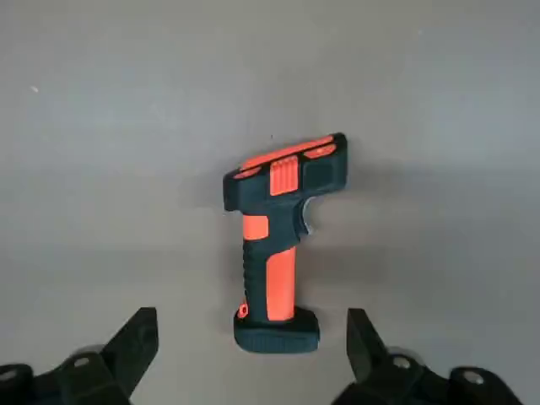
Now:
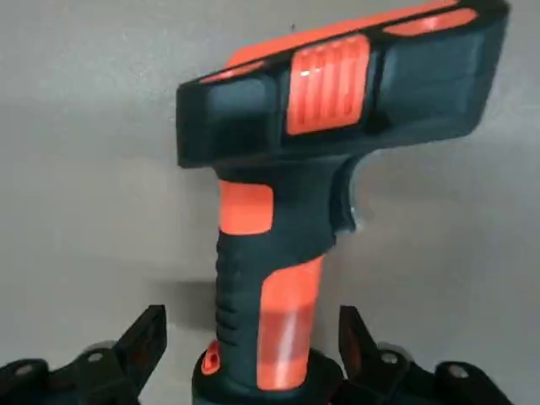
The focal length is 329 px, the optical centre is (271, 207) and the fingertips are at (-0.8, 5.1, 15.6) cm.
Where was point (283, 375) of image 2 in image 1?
[280, 312]
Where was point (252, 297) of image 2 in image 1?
[261, 271]
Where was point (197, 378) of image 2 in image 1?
[236, 319]
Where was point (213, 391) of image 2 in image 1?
[243, 323]
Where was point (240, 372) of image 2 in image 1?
[258, 311]
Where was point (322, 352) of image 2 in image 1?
[304, 308]
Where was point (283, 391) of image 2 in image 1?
[281, 320]
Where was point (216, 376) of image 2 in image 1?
[246, 317]
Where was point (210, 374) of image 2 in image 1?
[243, 317]
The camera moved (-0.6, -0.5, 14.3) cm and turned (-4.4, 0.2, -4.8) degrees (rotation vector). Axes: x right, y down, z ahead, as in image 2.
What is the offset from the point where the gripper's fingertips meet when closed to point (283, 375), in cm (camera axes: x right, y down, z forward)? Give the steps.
Same point in image 1: (280, 312)
Lens distortion: small
Corrected for the turn = (280, 312) rotated by (4.4, -0.2, 4.8) degrees = (271, 285)
Shift in y = 285 − 375 = -90 px
Pixels from centre = 285 − 207 = 78 px
Depth = (focal length × move down − pixels from centre × move ahead) ÷ shift = (329 × (-0.5) − 78 × 14.3) ÷ (-90) = (-164.5 − 1115.4) ÷ (-90) = -1279.9 ÷ (-90) = 14.2 cm
Right of the camera ≈ 0.5 cm
Down from the camera ≈ 7.4 cm
From the fingertips = (right, down, depth) − fingertips = (0.5, 7.4, 14.2) − (-0.8, 5.1, 15.6) = (1.3, 2.3, -1.4) cm
If I closed now, would that point be between the fingertips? no
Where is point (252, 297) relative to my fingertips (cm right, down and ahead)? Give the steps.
Same point in image 1: (261, 271)
Lens distortion: small
Corrected for the turn = (261, 271) rotated by (4.4, -0.2, 4.8) degrees = (256, 244)
Shift in y = 244 − 297 = -53 px
Pixels from centre = 244 − 207 = 37 px
Depth = (focal length × move down − pixels from centre × move ahead) ÷ shift = (329 × (-0.5) − 37 × 14.3) ÷ (-53) = (-164.5 − 529.1) ÷ (-53) = -693.6 ÷ (-53) = 13.1 cm
Right of the camera = (x − centre x) × depth ÷ focal length = (252 − 271) × 13.1 ÷ 329 = -0.8 cm
Down from the camera = (y − centre y) × depth ÷ focal length = (297 − 207) × 13.1 ÷ 329 = 3.6 cm
From the fingertips = (right, down, depth) − fingertips = (-0.8, 3.6, 13.1) − (-0.8, 5.1, 15.6) = (0.0, -1.5, -2.5) cm
If I closed now, would that point be between the fingertips? maybe
